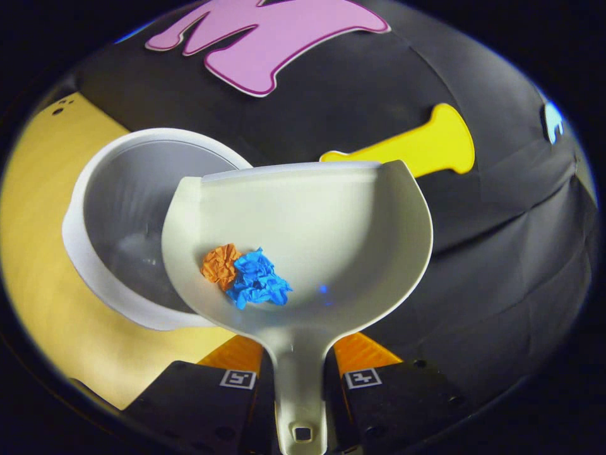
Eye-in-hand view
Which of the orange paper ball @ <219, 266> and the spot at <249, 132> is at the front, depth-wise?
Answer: the orange paper ball @ <219, 266>
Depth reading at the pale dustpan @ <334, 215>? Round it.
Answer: 6 inches
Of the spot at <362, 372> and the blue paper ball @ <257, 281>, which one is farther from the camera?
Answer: the blue paper ball @ <257, 281>
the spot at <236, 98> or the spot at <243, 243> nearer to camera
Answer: the spot at <243, 243>
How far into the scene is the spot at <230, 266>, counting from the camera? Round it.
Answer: 6 inches
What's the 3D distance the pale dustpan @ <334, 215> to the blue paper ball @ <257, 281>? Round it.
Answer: 3 inches
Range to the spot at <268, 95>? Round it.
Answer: 10 inches
